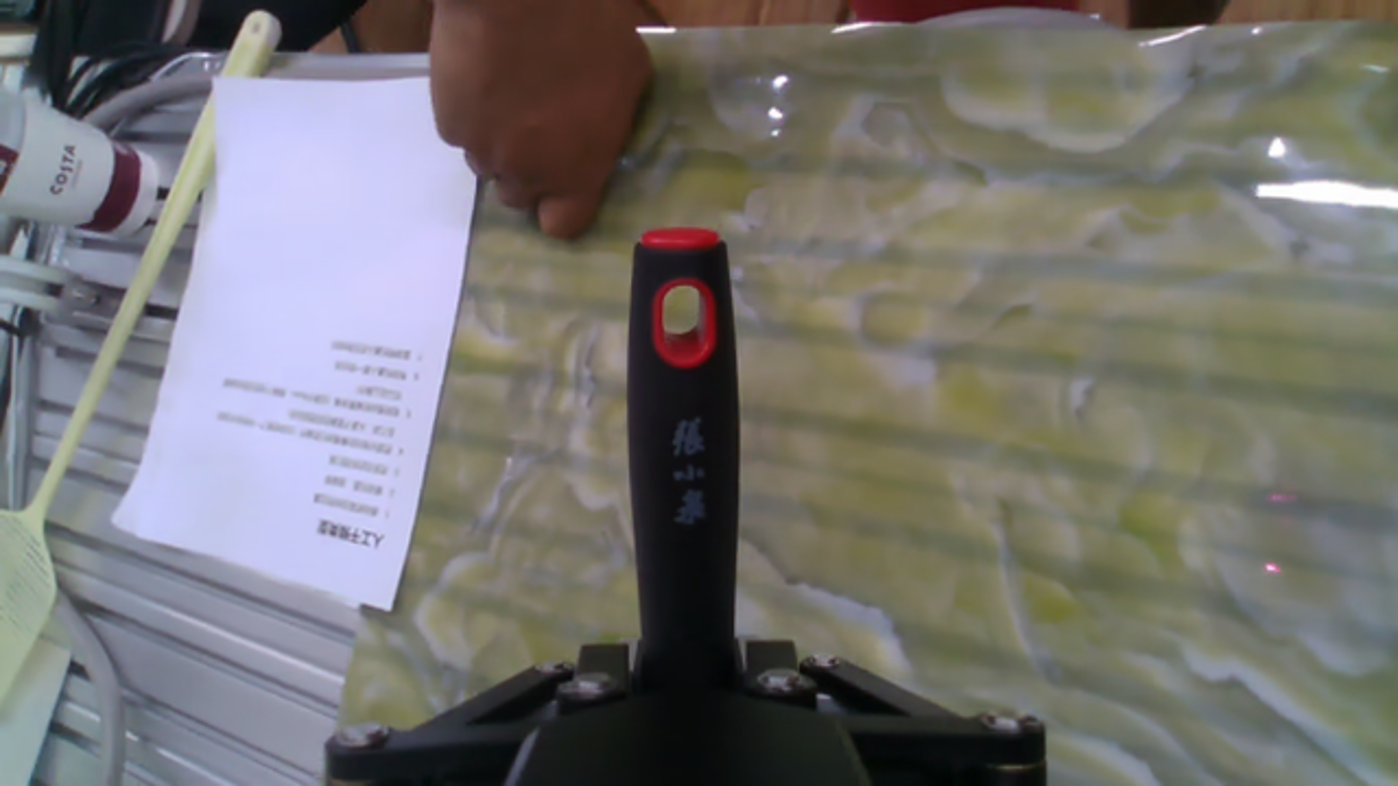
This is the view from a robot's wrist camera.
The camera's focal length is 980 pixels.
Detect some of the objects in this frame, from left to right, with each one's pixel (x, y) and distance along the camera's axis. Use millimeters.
1. white paper sheet: [27, 712], 646 mm
2. white paper sheet: [302, 383], 592 mm

